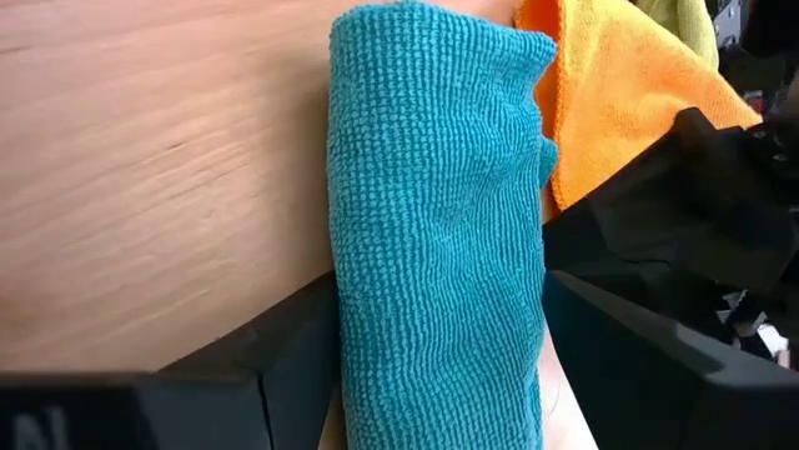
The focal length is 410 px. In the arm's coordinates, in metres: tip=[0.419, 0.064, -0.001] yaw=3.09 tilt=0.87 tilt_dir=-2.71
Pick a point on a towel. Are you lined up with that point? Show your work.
Towel: pixel (437, 213)
Where the gripper would land, going straight down: (441, 294)
Error right in the image ≈ -0.013 m
Error up in the image ≈ 0.021 m
Image right, in the arm's axes = (cos(yaw), sin(yaw)) = (cos(3.09), sin(3.09)) = (-0.999, 0.052)
Image up, in the arm's axes = (-sin(yaw), cos(yaw)) = (-0.052, -0.999)
Move = error right × image right + error up × image up = -0.013 × (-0.999, 0.052) + 0.021 × (-0.052, -0.999) = (0.012, -0.022) m
Goal = tip + move = (0.419, 0.064) + (0.012, -0.022) = (0.431, 0.042) m
Distance to move = √(0.012² + (-0.022)²) = 0.025 m
Lined up (within 0.02 m)? 0.025 ≥ 0.02, so no
